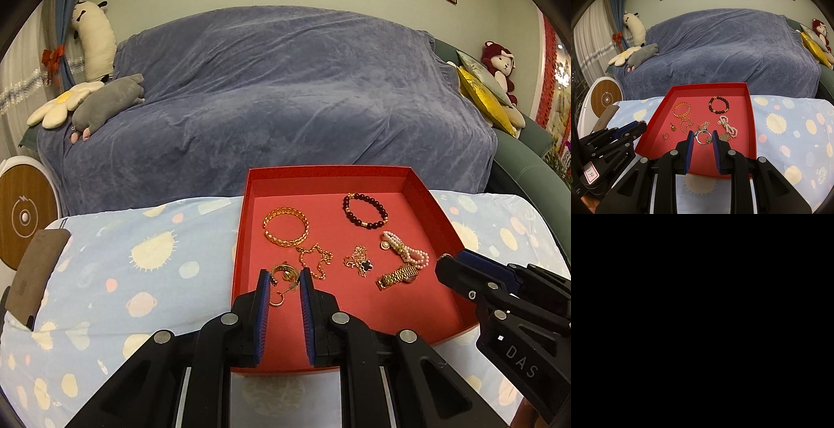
Tell me how far into the scene the red tray located at column 751, row 116 sits, measured from the camera. Roughly is fine.
=> Roughly 20cm.
Length of the straight line joining the red tray located at column 751, row 116 and point column 689, row 67? Roughly is fine.
=> Roughly 62cm.
distance from camera to point column 689, row 67? Roughly is fine.
=> Roughly 70cm.
Measure how far point column 739, row 91 and point column 739, row 77 are from each other. Roughly is fine.
=> Roughly 42cm.
